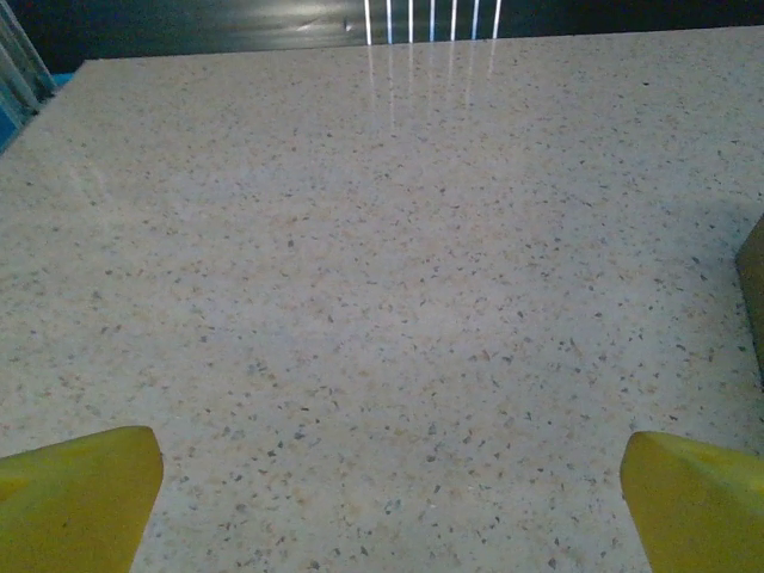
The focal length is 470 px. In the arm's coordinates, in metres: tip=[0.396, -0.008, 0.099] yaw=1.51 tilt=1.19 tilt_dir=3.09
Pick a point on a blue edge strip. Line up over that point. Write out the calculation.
Blue edge strip: at (4, 137)
Spot straight below the gripper: (396, 553)
Gap right in the image ≈ -0.303 m
Gap up in the image ≈ 0.281 m
Image right, in the arm's axes = (cos(yaw), sin(yaw)) = (cos(1.51), sin(1.51)) = (0.061, 0.998)
Image up, in the arm's axes = (-sin(yaw), cos(yaw)) = (-0.998, 0.061)
Move = gap right × image right + gap up × image up = -0.303 × (0.061, 0.998) + 0.281 × (-0.998, 0.061) = (-0.299, -0.285) m
New position = tip + move = (0.396, -0.008) + (-0.299, -0.285) = (0.097, -0.293) m
Length of the move = √((-0.299)² + (-0.285)²) = 0.413 m
Lined up already (within 0.02 m)? 0.413 ≥ 0.02, so no
